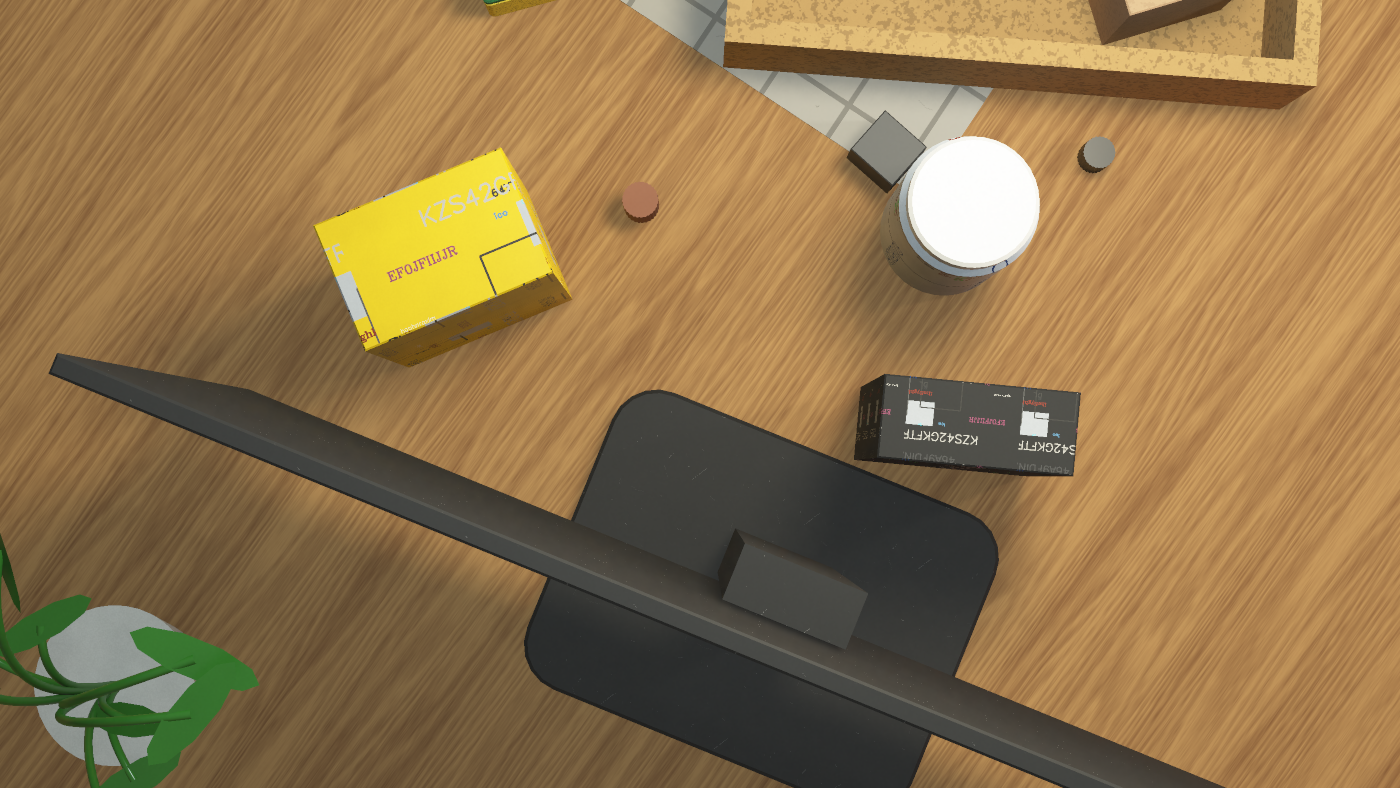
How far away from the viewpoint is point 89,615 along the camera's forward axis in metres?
1.162

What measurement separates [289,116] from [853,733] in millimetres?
447

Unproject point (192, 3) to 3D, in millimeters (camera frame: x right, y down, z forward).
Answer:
(-274, -211, 1246)

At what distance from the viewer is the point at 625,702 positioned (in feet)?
4.010

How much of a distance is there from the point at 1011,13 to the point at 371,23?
1.130ft

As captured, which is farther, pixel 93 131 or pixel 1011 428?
pixel 93 131

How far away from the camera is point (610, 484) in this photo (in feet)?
4.023

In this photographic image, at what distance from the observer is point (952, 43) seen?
3.832ft

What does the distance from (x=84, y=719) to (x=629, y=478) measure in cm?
37.4

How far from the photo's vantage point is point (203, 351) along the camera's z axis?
1.239m

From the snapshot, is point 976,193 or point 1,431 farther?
point 1,431

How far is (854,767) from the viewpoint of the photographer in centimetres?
122.1

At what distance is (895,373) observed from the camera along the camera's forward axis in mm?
1238

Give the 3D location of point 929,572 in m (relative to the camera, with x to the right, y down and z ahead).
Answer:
(0.122, 0.095, 1.225)

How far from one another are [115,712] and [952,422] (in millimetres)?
415

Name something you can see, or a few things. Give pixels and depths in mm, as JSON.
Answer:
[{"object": "box", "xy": [967, 426], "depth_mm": 1073}]

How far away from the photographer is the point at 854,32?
3.833 ft
